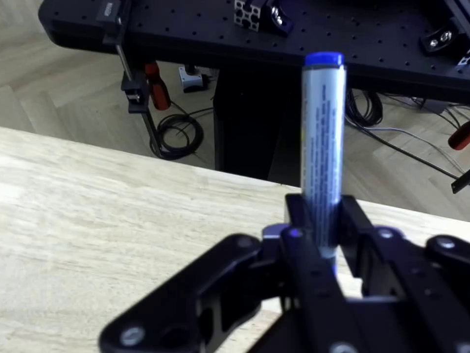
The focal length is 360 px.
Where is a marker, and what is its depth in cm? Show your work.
Location: (324, 77)
Endpoints: (301, 159), (342, 160)
Apparent size = √((342 - 301)² + (160 - 159)²) = 41 px
Real size ≈ 1.7 cm
Depth = focal length × real size / apparent size = 360 × 1.7 / 41 = 14.9 cm
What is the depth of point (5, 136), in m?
0.405
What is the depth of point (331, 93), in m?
0.146
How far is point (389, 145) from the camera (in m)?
1.307
